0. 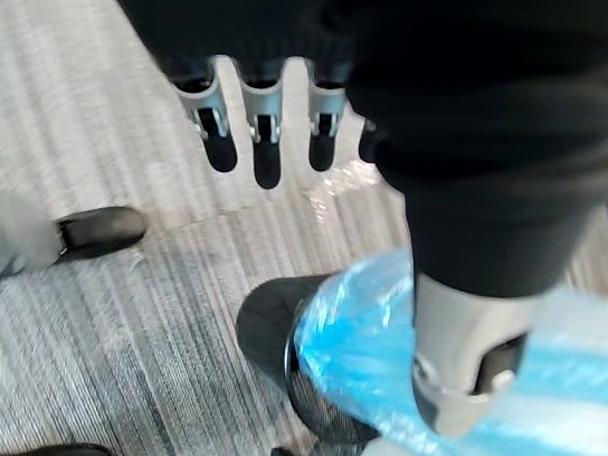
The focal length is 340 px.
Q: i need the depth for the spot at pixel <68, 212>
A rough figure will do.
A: 48 centimetres.
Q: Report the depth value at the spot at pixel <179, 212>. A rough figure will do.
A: 55 centimetres.
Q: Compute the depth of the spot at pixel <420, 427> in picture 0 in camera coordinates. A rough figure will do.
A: 21 centimetres.
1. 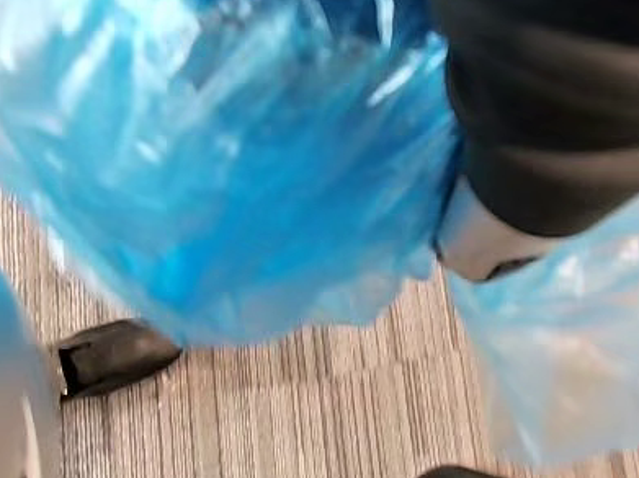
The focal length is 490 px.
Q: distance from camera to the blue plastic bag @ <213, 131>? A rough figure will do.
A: 9 centimetres.
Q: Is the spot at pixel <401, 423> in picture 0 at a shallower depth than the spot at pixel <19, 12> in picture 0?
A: Yes.
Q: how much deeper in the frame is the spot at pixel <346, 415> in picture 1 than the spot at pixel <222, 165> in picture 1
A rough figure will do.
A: 58 centimetres.
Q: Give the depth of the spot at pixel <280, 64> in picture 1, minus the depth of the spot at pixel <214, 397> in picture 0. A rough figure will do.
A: -46 centimetres.
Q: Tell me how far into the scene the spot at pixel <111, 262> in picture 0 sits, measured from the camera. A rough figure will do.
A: 50 centimetres.
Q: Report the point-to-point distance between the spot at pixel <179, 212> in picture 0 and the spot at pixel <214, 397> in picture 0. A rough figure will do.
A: 31 centimetres.
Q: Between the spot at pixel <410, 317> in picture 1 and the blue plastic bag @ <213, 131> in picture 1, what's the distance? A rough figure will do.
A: 68 centimetres.
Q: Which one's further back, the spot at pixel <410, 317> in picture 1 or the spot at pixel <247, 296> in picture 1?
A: The spot at pixel <410, 317> in picture 1.
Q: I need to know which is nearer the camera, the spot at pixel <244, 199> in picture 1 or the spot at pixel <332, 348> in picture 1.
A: The spot at pixel <244, 199> in picture 1.
